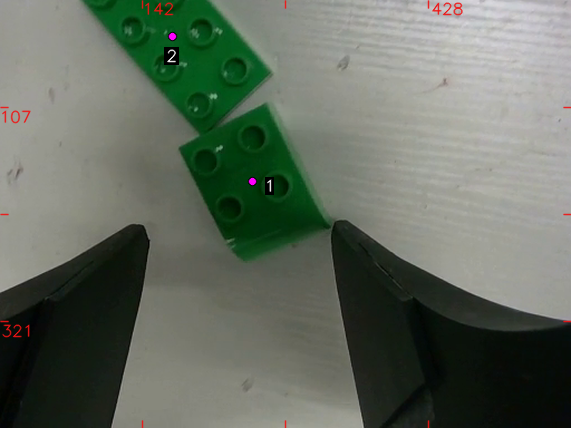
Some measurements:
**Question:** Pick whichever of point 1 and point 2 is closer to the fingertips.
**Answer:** Point 1.

